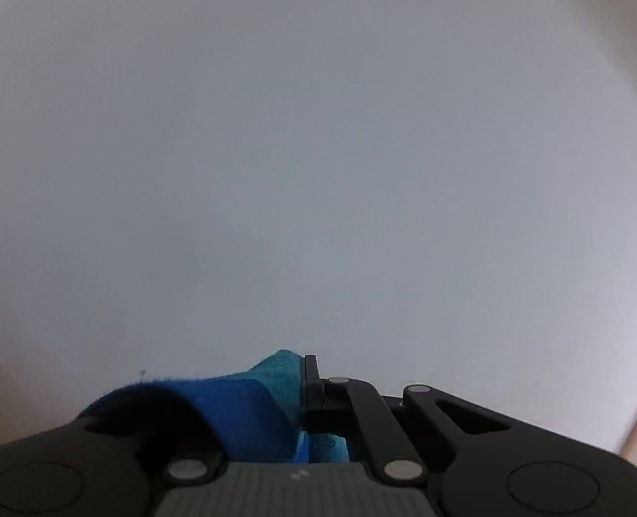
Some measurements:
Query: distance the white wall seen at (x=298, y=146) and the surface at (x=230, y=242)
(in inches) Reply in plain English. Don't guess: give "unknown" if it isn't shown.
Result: Just about 5.6 inches.
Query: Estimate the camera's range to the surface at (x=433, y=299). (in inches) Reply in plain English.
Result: Close to 18.8 inches.
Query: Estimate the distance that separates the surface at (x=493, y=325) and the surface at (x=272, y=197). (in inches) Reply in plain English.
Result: About 14.2 inches.
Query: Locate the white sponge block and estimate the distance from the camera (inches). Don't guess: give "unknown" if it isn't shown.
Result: unknown
